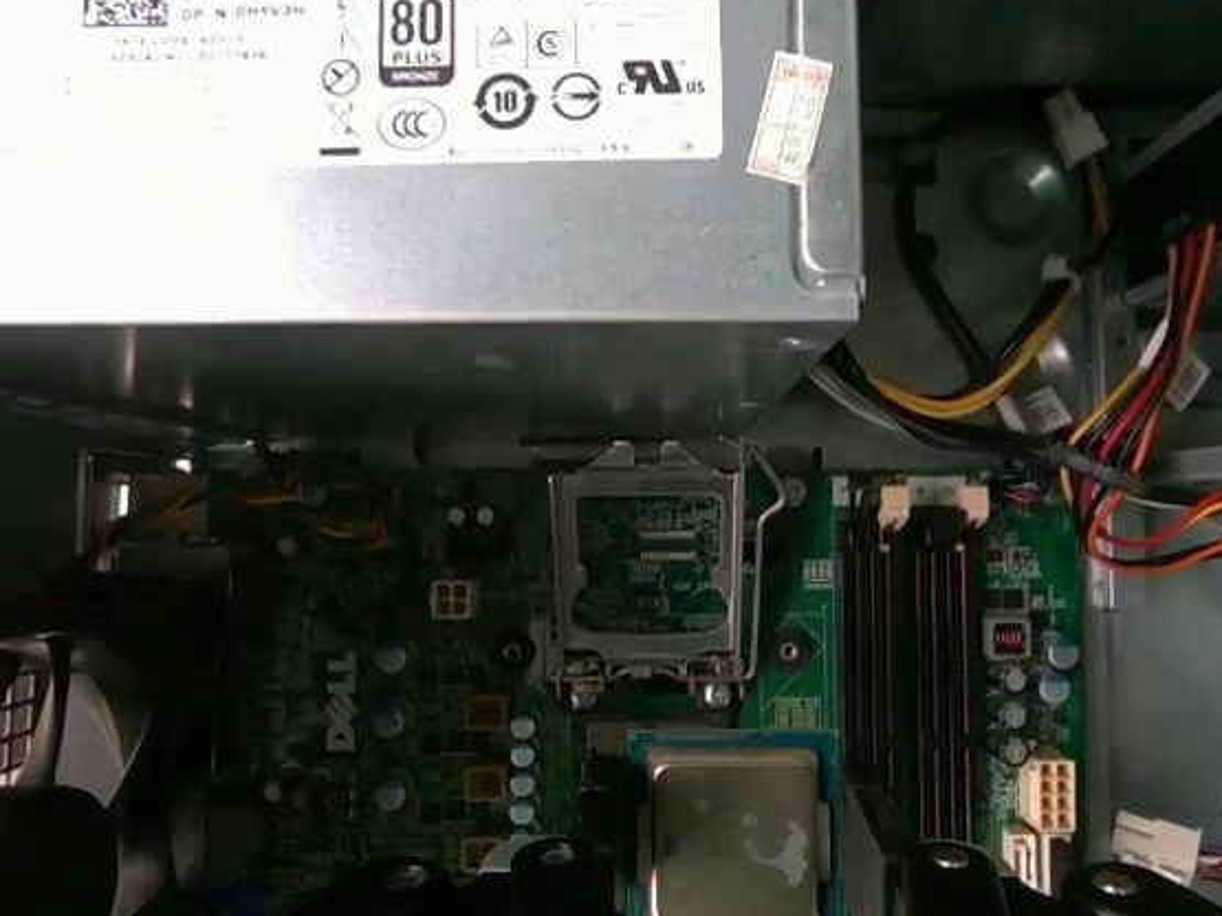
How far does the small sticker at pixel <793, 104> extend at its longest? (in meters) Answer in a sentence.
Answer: The true length of the small sticker at pixel <793, 104>, not its pixel size, is 0.015 meters.
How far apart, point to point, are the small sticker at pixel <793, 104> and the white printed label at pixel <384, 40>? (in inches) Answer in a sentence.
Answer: The white printed label at pixel <384, 40> lies at a distance from the small sticker at pixel <793, 104> of about 1.9 inches.
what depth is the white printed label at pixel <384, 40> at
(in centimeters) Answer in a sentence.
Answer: The depth of the white printed label at pixel <384, 40> is 10.1 centimeters.
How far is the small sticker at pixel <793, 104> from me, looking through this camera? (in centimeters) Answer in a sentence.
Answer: Looking through the camera, the small sticker at pixel <793, 104> is about 10.1 centimeters away.
